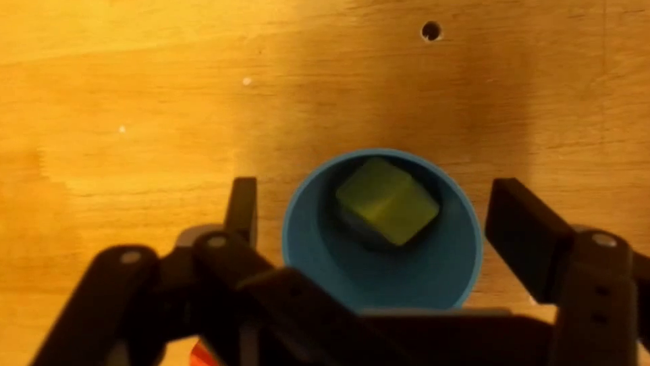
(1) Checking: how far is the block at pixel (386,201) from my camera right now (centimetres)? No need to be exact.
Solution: 24
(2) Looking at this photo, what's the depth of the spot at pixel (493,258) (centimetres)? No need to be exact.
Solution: 29
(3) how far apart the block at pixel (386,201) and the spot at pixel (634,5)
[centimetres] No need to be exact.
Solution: 16
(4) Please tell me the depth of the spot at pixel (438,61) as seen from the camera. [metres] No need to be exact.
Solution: 0.27
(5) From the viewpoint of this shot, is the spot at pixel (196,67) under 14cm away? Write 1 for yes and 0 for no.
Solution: 0
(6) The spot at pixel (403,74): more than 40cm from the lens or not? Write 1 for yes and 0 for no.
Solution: 0
